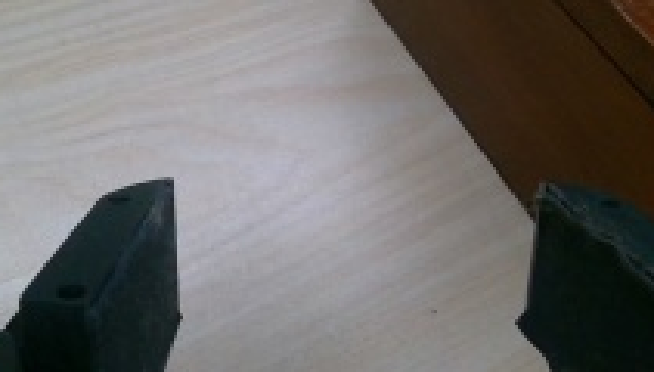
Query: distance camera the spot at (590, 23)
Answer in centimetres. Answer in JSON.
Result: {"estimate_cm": 14}
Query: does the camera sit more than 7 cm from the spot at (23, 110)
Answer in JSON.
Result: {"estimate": true}
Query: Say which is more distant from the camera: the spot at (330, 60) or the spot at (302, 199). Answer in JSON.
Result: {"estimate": "spot at (330, 60)"}
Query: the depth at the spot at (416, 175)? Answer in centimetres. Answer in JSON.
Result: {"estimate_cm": 18}
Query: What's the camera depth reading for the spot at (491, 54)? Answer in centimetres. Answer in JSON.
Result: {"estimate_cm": 17}
